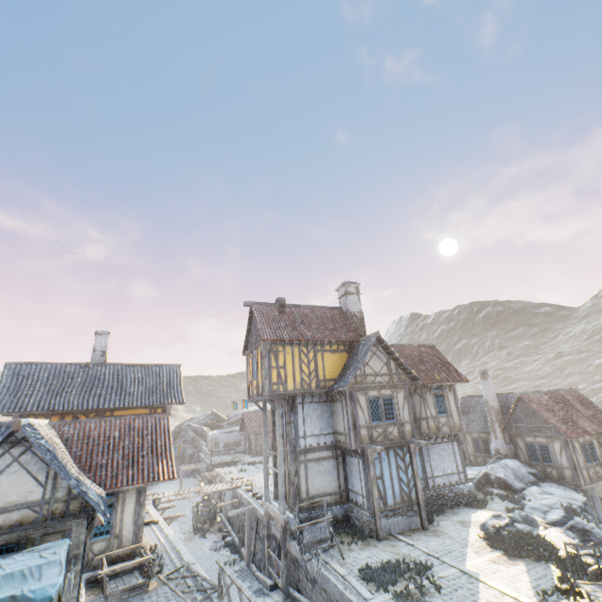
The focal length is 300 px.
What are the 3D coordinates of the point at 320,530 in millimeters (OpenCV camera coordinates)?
(912, 10806, 14084)

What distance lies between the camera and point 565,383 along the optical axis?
6219 centimetres

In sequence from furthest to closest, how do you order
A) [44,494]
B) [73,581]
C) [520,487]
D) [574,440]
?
[574,440] > [520,487] > [44,494] > [73,581]

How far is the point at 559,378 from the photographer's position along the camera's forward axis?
6588 centimetres

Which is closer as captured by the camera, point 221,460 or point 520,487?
point 520,487

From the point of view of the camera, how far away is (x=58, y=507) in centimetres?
918

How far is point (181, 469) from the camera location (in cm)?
3813

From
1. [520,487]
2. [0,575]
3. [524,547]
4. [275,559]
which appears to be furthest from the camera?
[520,487]

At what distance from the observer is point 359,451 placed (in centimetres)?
1617

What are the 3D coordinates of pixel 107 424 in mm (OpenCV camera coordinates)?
(-10074, 6526, 15739)

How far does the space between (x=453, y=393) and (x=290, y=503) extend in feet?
40.3

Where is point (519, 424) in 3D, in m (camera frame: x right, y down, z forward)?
(16.85, 9.67, 23.31)

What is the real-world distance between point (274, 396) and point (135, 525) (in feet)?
27.7

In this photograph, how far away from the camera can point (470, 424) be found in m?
27.8

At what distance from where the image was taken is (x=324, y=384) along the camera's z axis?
17985mm

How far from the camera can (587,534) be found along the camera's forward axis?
13.5 meters

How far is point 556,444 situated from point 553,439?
1.02ft

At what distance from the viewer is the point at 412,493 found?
52.2 ft

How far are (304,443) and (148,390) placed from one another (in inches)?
458

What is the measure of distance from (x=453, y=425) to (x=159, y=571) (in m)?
17.3

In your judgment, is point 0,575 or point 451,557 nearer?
point 0,575

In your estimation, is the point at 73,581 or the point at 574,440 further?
the point at 574,440

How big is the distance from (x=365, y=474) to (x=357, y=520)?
8.21ft
